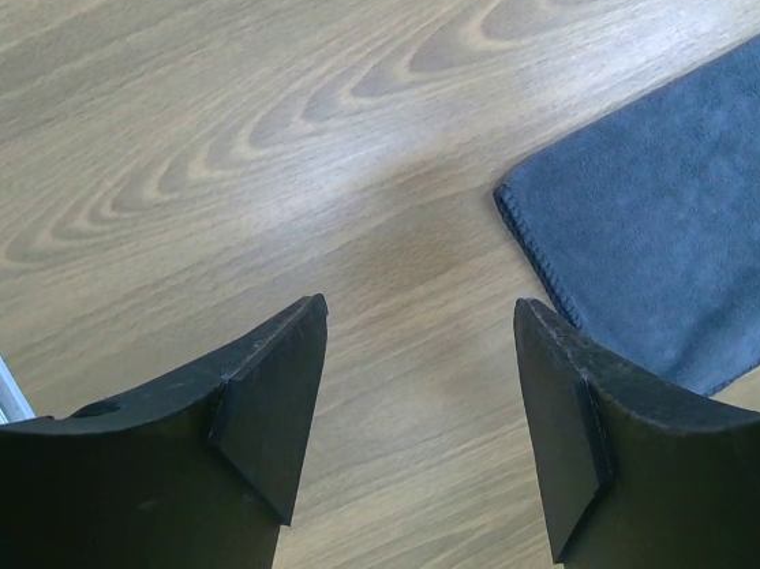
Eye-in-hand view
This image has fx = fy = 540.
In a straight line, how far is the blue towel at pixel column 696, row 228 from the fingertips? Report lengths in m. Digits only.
0.160
